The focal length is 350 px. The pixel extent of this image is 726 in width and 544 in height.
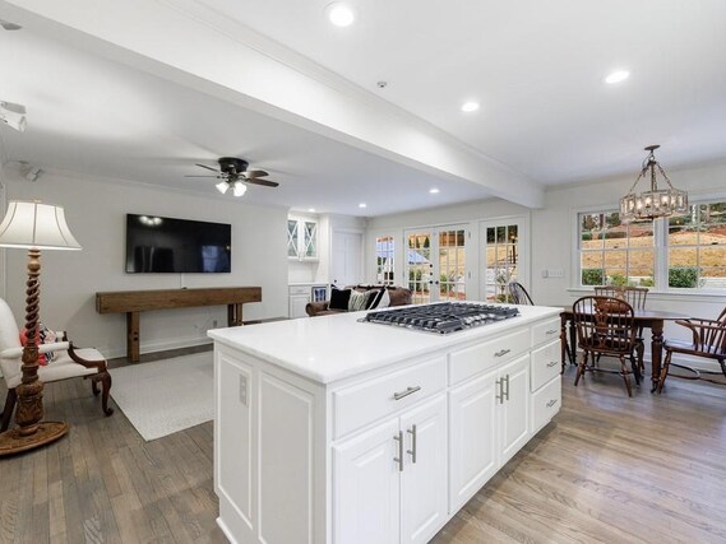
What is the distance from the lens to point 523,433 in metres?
2.14

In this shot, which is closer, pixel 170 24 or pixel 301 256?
pixel 170 24

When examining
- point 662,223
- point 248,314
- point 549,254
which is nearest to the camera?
point 662,223

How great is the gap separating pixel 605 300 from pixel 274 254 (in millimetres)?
5076

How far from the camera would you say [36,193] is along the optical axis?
4122mm

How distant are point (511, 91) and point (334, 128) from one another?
4.12ft

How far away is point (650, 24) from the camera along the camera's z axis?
1768mm

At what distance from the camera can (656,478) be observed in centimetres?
197

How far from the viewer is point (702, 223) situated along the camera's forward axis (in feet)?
13.3

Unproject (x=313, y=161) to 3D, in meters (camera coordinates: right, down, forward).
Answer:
(-0.55, -1.23, 3.89)

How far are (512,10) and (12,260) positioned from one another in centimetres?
540

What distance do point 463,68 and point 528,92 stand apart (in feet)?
1.99

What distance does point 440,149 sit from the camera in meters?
3.19

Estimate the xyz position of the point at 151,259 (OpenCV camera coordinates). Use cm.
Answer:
(-296, -18, 491)

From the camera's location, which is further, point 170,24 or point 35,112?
point 35,112

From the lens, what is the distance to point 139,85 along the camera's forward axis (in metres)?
2.29

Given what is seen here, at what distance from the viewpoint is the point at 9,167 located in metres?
3.96

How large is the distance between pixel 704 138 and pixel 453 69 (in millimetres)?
2838

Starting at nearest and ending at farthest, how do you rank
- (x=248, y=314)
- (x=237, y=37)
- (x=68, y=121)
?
1. (x=237, y=37)
2. (x=68, y=121)
3. (x=248, y=314)

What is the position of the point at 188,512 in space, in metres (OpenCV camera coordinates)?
(-0.86, 1.18, 1.72)

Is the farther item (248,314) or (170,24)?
(248,314)

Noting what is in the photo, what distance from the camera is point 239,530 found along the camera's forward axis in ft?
4.86

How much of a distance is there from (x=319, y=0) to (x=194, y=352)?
461cm
